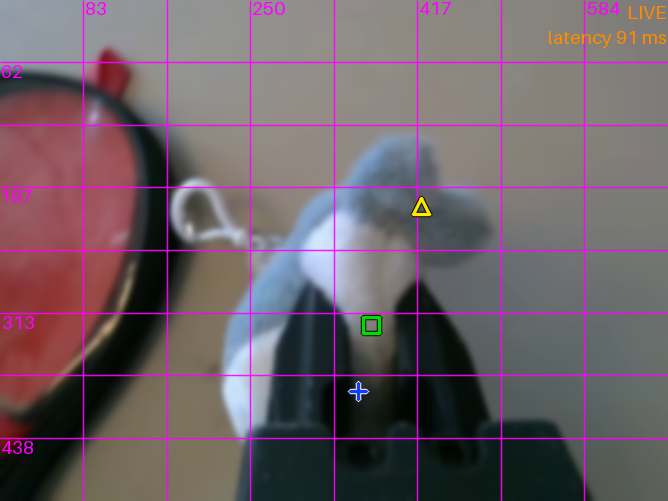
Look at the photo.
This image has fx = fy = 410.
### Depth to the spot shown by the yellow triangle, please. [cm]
10 centimeters

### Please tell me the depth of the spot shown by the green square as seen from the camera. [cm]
10 centimeters

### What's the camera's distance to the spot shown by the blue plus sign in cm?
9 centimeters

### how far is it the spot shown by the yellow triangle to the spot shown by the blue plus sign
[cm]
5 centimeters

